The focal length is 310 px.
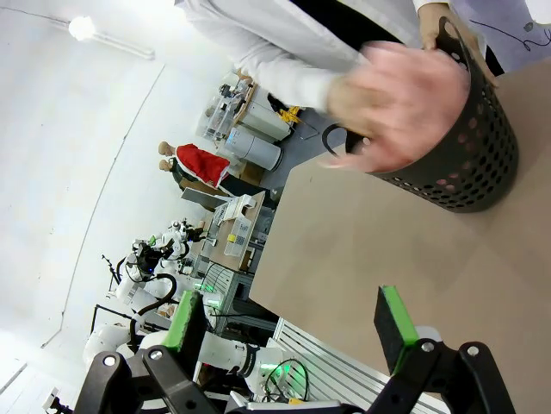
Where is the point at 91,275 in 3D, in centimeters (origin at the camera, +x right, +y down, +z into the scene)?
(-248.5, 85.7, 355.7)

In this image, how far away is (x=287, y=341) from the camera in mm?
1116

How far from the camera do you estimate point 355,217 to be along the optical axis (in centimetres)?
78.1

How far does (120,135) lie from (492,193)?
4349mm

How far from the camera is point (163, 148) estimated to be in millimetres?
3740

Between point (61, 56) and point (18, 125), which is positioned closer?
point (18, 125)

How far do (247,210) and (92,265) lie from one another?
103.61 inches

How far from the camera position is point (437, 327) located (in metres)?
0.434

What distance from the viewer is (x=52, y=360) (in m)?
3.133

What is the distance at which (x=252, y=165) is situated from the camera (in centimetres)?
530.7

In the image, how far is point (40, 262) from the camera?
3.240m

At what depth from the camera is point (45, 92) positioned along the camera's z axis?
129.39 inches

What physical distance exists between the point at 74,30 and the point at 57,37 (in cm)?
40.9

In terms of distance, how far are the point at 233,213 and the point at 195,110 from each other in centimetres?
234.4

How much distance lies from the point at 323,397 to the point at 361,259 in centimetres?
44.9

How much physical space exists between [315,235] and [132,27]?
4.366m

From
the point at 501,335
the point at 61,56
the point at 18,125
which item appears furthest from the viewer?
the point at 61,56

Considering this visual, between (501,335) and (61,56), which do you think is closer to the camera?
(501,335)

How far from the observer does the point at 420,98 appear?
1.026 feet

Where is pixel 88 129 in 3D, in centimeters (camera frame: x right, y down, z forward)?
(-260.8, -111.3, 360.6)

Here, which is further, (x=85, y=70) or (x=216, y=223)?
(x=85, y=70)

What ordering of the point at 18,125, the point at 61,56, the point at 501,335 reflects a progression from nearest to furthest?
the point at 501,335 < the point at 18,125 < the point at 61,56

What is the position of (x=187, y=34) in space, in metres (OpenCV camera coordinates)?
(-1.273, -2.467, 3.724)
